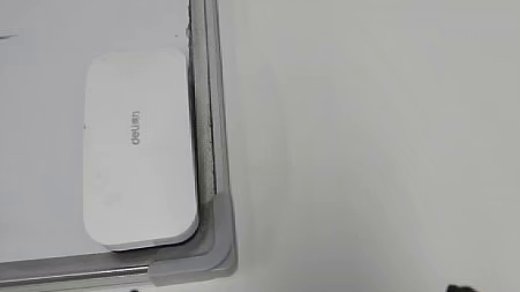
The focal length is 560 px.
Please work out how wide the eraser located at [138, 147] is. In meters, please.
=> 0.062 m
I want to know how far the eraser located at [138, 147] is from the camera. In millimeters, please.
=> 323 mm
